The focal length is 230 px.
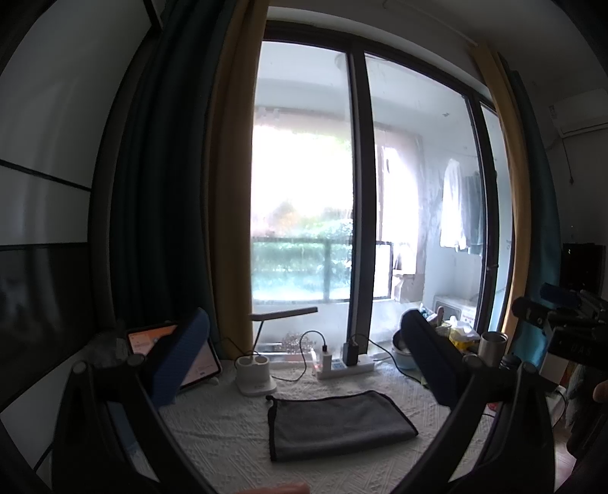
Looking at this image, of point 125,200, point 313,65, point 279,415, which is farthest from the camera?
point 313,65

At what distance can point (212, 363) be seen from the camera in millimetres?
563

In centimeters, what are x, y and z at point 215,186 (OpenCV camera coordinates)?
(-23.4, -16.2, 58.8)

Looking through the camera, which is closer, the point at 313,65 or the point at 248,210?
the point at 248,210

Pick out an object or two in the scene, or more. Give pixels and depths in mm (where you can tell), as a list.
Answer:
- white air conditioner (581, 114)
- grey towel (339, 423): 399 mm
- white lamp (257, 380): 549 mm
- steel cup (492, 341)
- dark curtain (160, 190): 547 mm
- table (228, 428): 361 mm

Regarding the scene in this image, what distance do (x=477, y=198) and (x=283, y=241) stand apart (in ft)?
3.602

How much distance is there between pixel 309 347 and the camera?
830 millimetres

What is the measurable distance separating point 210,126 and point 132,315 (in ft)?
1.964

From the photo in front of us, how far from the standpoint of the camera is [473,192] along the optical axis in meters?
1.005

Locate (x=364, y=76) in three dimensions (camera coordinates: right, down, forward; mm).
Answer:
(281, -750, 804)

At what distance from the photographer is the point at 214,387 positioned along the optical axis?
50.9cm

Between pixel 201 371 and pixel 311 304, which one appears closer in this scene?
pixel 201 371

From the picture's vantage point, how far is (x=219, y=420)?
1.248 ft

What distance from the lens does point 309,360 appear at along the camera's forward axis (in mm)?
720

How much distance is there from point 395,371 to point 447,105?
4.426 feet

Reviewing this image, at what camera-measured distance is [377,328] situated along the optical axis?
2.935 ft

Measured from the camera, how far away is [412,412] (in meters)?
0.405

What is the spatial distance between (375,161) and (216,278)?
2.285 feet
